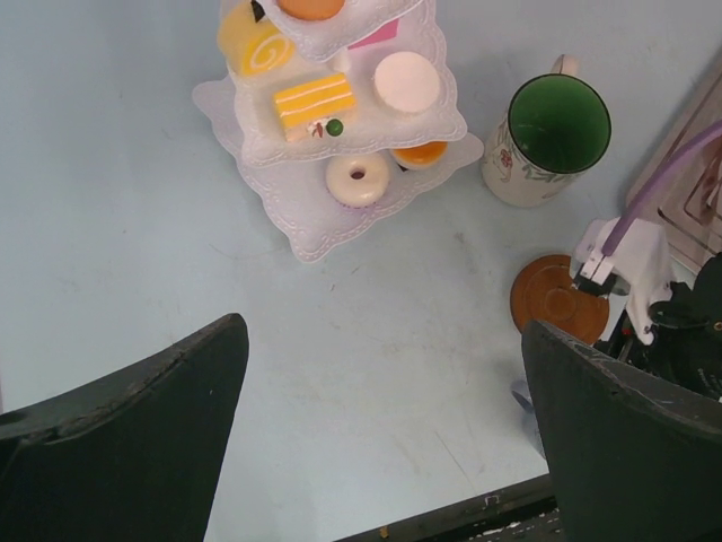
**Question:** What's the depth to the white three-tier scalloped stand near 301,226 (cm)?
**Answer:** 52.9 cm

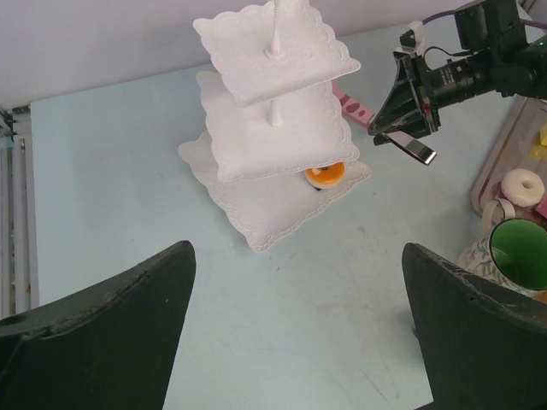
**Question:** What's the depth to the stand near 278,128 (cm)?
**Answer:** 52.3 cm

